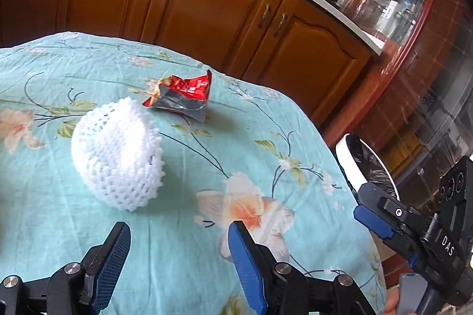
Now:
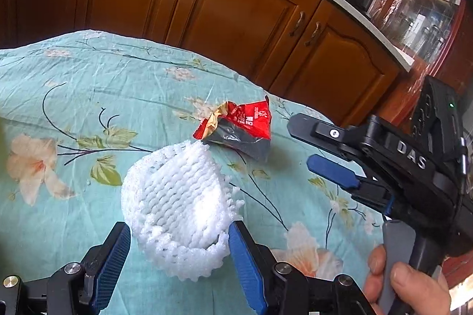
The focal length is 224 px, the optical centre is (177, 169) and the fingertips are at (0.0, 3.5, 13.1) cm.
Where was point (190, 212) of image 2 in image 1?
[123, 150]
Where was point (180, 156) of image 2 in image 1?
[116, 111]
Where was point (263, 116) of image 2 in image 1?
[204, 86]
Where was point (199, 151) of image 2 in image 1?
[130, 106]
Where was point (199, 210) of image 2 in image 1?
[129, 147]
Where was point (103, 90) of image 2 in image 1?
[72, 75]
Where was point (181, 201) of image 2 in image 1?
[117, 143]
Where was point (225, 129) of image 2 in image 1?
[172, 99]
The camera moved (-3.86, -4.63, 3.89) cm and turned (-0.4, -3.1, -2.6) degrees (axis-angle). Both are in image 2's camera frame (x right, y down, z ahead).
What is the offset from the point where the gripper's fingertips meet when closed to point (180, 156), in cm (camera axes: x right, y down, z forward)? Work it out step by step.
Same point in image 1: (116, 111)
Lens distortion: too large to triangulate
Estimated depth ≈ 13.9 cm
Right of the camera = (x − centre x) × depth ÷ focal length = (180 − 177) × 13.9 ÷ 224 = 0.2 cm
Down from the camera = (y − centre y) × depth ÷ focal length = (156 − 169) × 13.9 ÷ 224 = -0.8 cm
From the fingertips = (right, down, depth) − fingertips = (0.2, -0.8, 13.9) − (0.0, 3.5, 13.1) = (0.2, -4.3, 0.8) cm
If I closed now, would that point be between the fingertips? no
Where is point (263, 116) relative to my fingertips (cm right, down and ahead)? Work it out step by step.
Same point in image 1: (204, 86)
Lens distortion: too large to triangulate
Estimated depth ≈ 20.4 cm
Right of the camera ≈ 8.5 cm
Down from the camera ≈ -5.1 cm
From the fingertips = (right, down, depth) − fingertips = (8.5, -5.1, 20.4) − (0.0, 3.5, 13.1) = (8.5, -8.6, 7.3) cm
If I closed now, would that point be between the fingertips? no
